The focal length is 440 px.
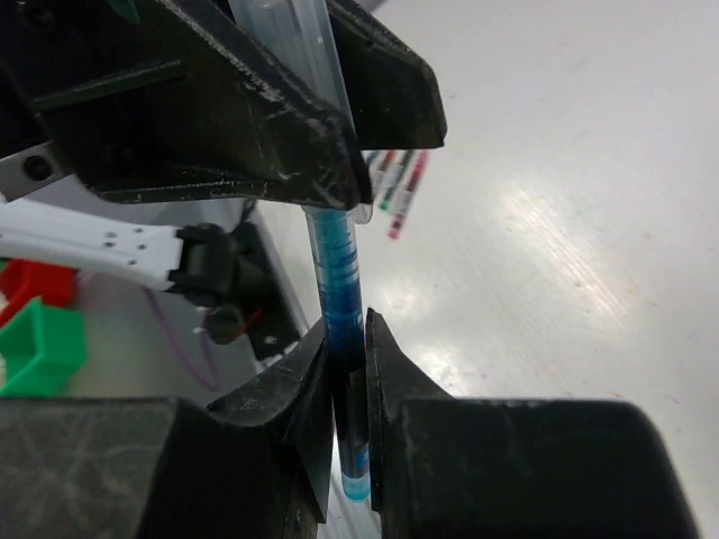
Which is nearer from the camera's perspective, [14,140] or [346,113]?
[346,113]

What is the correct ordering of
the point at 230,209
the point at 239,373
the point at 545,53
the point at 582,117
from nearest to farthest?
the point at 582,117 < the point at 545,53 < the point at 239,373 < the point at 230,209

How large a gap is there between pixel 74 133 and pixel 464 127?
0.482 m

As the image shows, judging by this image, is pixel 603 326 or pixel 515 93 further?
pixel 515 93

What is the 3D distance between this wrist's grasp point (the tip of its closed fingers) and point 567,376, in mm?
327

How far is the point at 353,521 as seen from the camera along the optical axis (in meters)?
0.459

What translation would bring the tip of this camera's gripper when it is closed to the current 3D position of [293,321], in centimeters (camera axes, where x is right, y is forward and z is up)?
(-8.9, 41.1, -5.1)

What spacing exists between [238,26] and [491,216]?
44.1cm

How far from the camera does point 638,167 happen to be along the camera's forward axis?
0.421 metres

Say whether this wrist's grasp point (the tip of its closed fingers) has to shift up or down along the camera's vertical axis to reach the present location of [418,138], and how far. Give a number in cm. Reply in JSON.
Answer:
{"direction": "up", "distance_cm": 4.0}

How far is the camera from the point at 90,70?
10.0 centimetres

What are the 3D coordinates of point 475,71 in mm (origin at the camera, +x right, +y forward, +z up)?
(133, 539, 241)

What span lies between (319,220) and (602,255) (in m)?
0.400

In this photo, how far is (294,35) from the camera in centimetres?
6.6

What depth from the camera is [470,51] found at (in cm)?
55.1

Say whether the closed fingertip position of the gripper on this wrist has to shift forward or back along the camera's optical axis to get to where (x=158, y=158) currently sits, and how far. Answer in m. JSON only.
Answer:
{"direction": "back", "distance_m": 0.045}

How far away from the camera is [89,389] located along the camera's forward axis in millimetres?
734

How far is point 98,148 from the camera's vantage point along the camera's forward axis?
10.5cm

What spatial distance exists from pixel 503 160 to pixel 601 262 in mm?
154

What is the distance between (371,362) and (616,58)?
1.659 ft

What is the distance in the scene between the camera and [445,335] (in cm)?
46.8

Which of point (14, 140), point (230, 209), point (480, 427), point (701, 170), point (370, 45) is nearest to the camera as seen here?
point (480, 427)

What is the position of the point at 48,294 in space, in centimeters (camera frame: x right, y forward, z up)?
(-56.1, 76.6, -4.9)

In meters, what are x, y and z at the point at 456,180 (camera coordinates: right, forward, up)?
(0.103, 0.512, 0.101)

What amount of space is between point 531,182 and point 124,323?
0.670m

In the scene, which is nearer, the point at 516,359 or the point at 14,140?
the point at 14,140

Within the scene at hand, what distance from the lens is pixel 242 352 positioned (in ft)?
1.949
